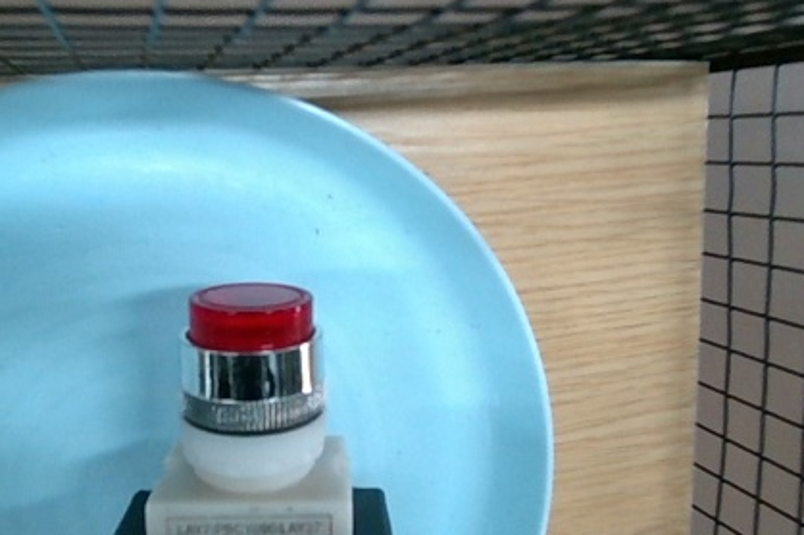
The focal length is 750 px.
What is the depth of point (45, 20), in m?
0.098
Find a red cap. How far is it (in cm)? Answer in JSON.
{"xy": [233, 318], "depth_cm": 13.4}
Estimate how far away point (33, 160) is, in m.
0.150
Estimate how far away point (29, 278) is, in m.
0.159
